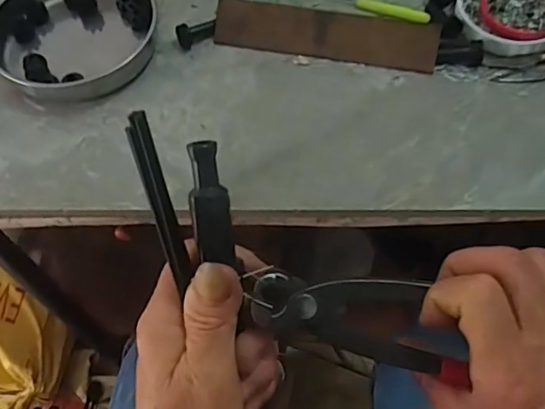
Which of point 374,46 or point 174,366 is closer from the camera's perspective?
point 174,366

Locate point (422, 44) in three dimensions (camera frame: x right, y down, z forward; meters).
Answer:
(0.119, -0.127, 0.444)

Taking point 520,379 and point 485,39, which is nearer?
point 520,379

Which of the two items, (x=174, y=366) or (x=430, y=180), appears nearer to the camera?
(x=174, y=366)

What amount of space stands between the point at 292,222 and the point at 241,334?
0.504ft

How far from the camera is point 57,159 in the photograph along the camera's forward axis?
16.28 inches

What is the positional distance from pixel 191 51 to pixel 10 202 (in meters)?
0.195

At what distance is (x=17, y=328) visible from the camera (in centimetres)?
94.6

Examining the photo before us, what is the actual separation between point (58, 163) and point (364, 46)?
263 millimetres

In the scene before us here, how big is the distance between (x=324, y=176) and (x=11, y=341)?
0.783m

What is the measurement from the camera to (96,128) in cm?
43.1

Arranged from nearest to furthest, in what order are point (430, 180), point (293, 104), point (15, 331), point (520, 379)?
point (520, 379) → point (430, 180) → point (293, 104) → point (15, 331)

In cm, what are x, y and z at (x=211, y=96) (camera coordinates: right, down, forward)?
(-5.0, -8.7, 44.3)

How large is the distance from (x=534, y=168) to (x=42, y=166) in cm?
36.6

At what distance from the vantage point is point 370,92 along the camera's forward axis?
1.449 ft

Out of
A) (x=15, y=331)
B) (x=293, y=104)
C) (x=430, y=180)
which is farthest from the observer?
(x=15, y=331)

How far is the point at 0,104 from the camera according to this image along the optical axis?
1.478 ft

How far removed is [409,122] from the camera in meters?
0.426

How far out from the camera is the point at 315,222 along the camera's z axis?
403mm

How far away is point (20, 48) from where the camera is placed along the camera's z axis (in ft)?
1.587

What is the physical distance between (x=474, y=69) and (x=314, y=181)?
16.9 cm

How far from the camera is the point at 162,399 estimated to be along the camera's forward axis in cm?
22.8

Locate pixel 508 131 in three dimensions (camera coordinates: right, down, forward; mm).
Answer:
(177, -54, 417)
